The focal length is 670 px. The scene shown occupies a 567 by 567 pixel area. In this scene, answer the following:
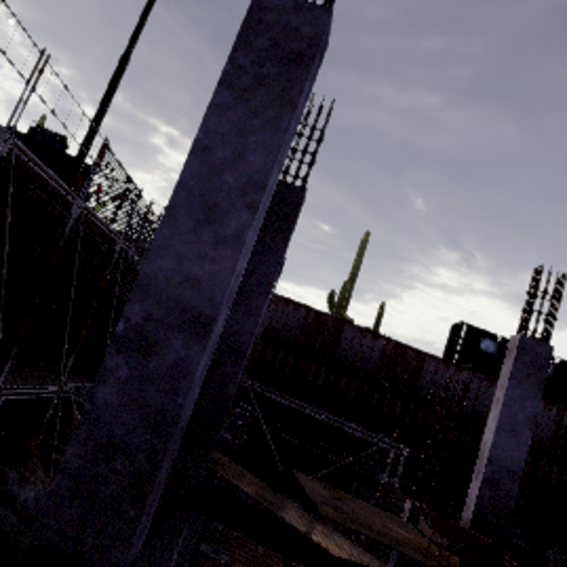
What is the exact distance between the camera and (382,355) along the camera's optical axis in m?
36.7

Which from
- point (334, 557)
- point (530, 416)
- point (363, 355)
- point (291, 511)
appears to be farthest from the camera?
point (363, 355)

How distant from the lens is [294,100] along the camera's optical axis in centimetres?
480

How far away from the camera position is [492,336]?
138 ft

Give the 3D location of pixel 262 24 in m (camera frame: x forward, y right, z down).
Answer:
(4.87, -0.14, -1.93)

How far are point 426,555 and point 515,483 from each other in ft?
11.4

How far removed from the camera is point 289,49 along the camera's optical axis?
485 centimetres

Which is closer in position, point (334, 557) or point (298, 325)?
point (334, 557)

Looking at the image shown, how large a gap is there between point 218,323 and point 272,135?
136 cm

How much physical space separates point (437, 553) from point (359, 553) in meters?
3.05

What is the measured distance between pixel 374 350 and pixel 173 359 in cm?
3052

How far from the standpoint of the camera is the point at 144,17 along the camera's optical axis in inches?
809

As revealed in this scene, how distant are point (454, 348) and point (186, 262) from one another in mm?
38471

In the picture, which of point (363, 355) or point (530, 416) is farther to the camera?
point (363, 355)

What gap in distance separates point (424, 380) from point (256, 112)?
108 feet

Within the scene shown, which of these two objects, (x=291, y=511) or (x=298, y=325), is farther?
(x=298, y=325)

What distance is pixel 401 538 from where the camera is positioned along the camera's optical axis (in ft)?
39.7

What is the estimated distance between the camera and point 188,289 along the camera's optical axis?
15.1 ft

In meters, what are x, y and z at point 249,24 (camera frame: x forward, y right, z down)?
(4.87, -0.23, -1.94)

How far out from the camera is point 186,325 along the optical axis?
4.58 metres

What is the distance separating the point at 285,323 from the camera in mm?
36769

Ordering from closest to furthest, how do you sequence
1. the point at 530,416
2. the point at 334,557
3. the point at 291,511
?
the point at 334,557 < the point at 291,511 < the point at 530,416

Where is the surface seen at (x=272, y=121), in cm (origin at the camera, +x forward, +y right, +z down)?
(477, -7, -116)
